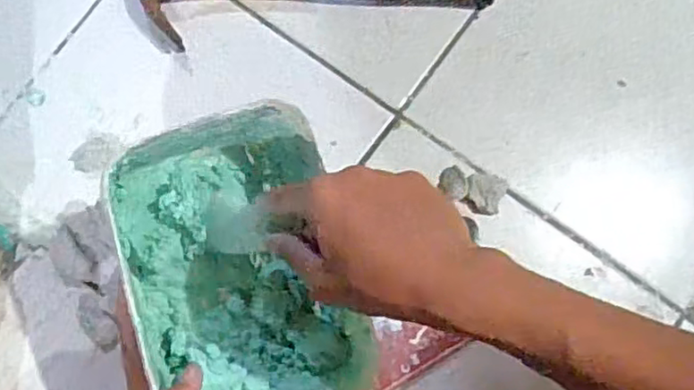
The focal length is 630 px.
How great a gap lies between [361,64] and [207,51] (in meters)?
0.146

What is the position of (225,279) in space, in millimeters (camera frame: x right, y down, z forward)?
(-88, 61, 450)

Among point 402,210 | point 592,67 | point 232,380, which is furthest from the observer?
point 592,67

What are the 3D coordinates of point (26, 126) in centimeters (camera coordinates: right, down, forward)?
(-30.5, -6.6, 56.8)

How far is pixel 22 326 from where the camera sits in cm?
50.4

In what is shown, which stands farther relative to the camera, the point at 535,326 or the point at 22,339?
the point at 22,339

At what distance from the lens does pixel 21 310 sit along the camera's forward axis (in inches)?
20.07

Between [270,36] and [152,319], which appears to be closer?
[152,319]

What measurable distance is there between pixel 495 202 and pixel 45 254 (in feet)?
1.331

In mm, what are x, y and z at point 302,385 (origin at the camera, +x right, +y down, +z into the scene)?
(-31, 130, 428)

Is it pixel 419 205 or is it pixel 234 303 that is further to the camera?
pixel 234 303

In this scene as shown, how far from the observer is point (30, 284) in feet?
1.710

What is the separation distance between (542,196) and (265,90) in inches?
10.66

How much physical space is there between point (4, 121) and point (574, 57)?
53.7cm

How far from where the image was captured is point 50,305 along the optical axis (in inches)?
20.38

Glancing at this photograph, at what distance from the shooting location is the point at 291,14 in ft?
1.997

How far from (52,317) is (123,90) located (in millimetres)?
221

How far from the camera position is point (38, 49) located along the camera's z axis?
0.580m

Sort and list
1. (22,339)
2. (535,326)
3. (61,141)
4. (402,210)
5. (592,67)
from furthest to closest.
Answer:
1. (592,67)
2. (61,141)
3. (22,339)
4. (402,210)
5. (535,326)

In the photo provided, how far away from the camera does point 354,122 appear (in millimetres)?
603

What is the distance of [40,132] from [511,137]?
17.37 inches

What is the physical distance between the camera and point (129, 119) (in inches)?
22.83

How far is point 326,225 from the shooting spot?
0.325 metres
